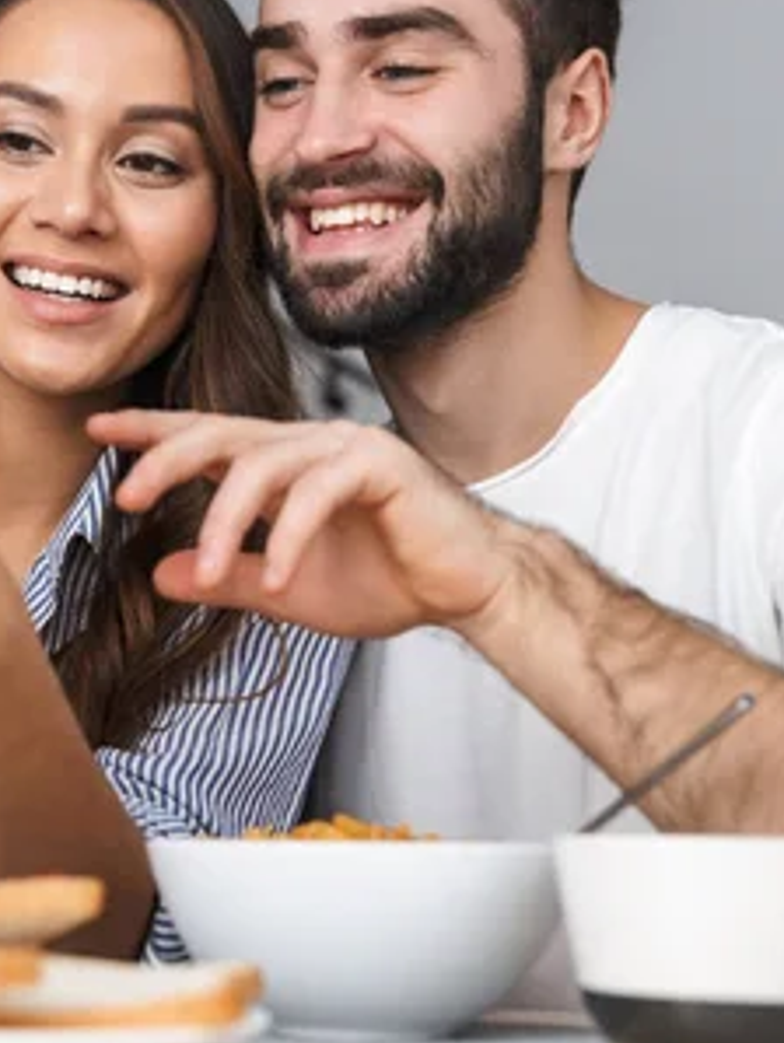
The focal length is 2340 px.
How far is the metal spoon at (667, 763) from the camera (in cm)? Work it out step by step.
Opposite edges: (585, 833), (755, 697)
True size across the view ≈ 9.0 cm
Size in pixels = √((755 − 585)² + (833 − 697)²) = 218 px
Depth = focal length × true size ÷ size in pixels = 2340 × 9.0 ÷ 218 = 96.6 cm
